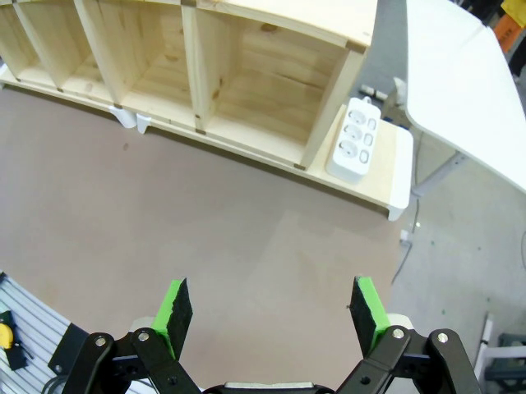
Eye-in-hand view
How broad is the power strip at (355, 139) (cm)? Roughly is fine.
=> 7 cm
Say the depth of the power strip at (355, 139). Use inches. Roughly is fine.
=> 21 in
